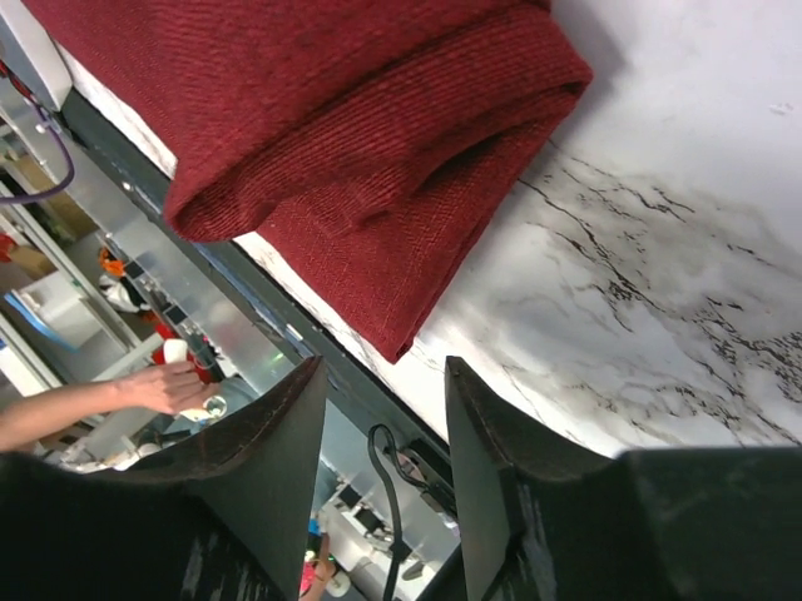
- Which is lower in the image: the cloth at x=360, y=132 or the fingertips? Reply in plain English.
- The fingertips are lower in the image.
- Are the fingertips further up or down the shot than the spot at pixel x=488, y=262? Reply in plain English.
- The fingertips are further down in the shot.
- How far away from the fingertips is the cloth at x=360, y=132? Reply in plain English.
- It's 8.9 centimetres.
